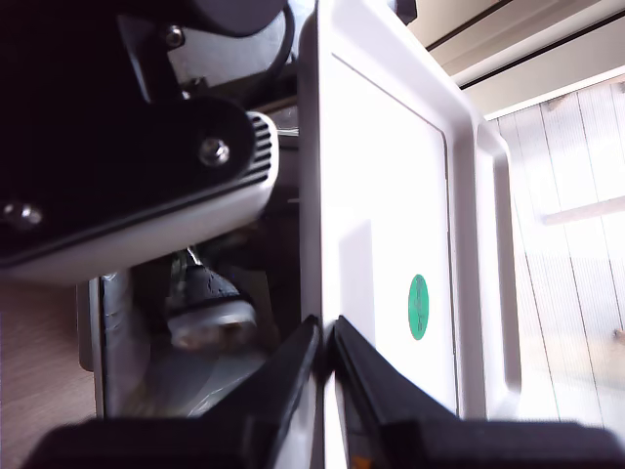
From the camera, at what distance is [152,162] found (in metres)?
0.101

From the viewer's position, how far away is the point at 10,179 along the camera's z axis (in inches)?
3.82

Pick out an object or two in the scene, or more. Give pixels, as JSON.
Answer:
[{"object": "lid", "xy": [381, 245]}]

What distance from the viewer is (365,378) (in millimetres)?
92

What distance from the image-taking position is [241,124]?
0.333ft

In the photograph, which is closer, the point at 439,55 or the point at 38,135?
the point at 38,135

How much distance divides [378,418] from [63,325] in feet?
3.026

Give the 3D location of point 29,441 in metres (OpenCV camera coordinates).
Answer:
(-0.524, 0.376, 0.806)

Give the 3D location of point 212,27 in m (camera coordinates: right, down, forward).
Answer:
(-0.024, -0.046, 0.100)

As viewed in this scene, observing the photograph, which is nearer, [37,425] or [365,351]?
[365,351]

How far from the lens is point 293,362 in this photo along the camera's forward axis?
9.9 cm

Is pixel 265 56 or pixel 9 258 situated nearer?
pixel 9 258

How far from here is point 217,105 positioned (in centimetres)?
10.2

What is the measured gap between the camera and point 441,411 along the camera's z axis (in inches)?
3.18

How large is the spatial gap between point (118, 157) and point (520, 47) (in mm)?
505

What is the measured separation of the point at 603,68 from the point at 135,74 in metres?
0.494

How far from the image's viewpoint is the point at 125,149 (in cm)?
10.1
